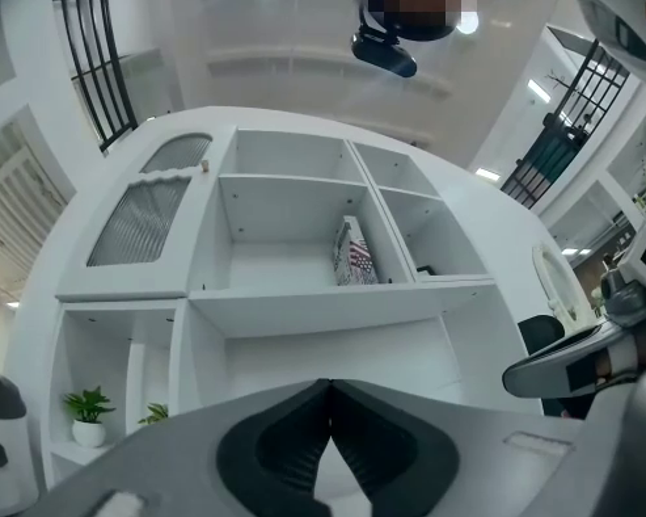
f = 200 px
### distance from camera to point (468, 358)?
Around 473 millimeters.

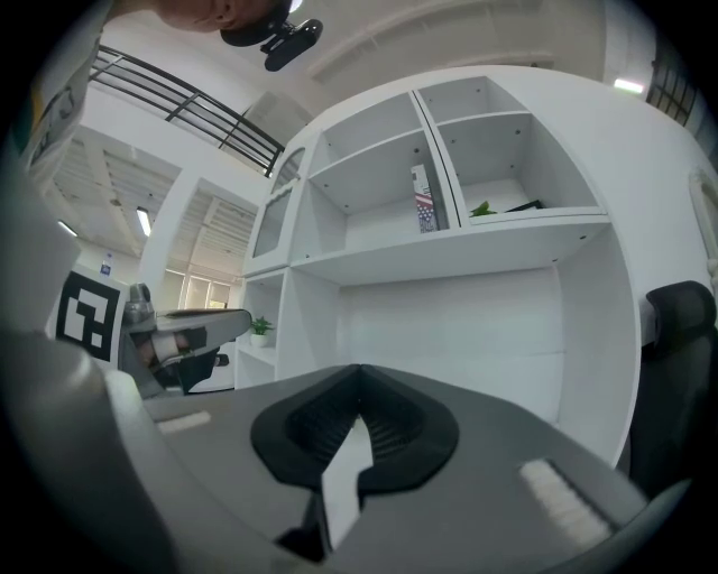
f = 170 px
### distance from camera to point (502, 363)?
Around 343 millimeters.

